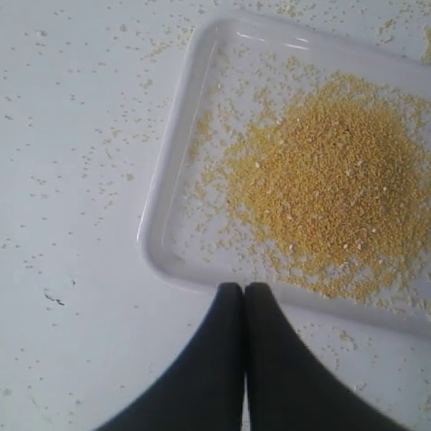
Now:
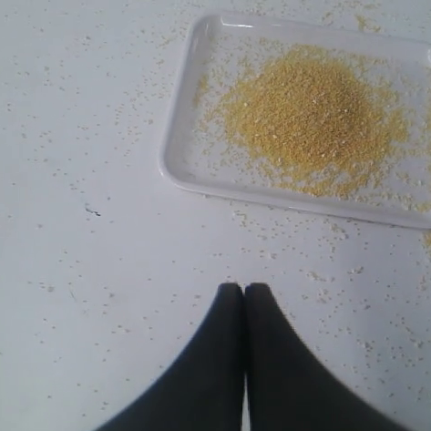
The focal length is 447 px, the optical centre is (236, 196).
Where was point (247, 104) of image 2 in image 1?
[259, 164]
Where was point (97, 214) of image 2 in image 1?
[60, 303]
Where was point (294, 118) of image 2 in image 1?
[318, 194]
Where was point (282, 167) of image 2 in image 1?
[292, 256]
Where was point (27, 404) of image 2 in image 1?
out of view
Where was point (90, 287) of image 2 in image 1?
[54, 394]
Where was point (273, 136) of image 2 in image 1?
[288, 216]
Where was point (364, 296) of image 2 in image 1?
hidden
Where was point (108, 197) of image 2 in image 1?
[75, 282]
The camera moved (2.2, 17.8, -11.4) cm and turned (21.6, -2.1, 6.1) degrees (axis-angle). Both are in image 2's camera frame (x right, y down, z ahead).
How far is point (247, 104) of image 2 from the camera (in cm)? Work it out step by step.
In image 1: (259, 164)
Lens distortion: small
Corrected for the turn = (259, 164) rotated by (-21.6, 2.1, -6.1) degrees = (283, 333)
Parallax in y = 333 - 104 = 229 px
Pixels from centre = 333 - 196 = 137 px
Depth = (focal length * move down - pixels from centre * move ahead) / parallax = (447 * 17.8 - 137 * (-11.4)) / 229 = (7956.6 - (-1561.8)) / 229 = 9518.4 / 229 = 41.6 cm
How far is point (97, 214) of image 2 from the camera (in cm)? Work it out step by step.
In image 1: (60, 303)
Lens distortion: small
Corrected for the turn = (60, 303) rotated by (-21.6, 2.1, -6.1) degrees = (71, 529)
Parallax in y = 529 - 214 = 315 px
Pixels from centre = 529 - 196 = 333 px
Depth = (focal length * move down - pixels from centre * move ahead) / parallax = (447 * 17.8 - 333 * (-11.4)) / 315 = (7956.6 - (-3796.2)) / 315 = 11752.8 / 315 = 37.3 cm
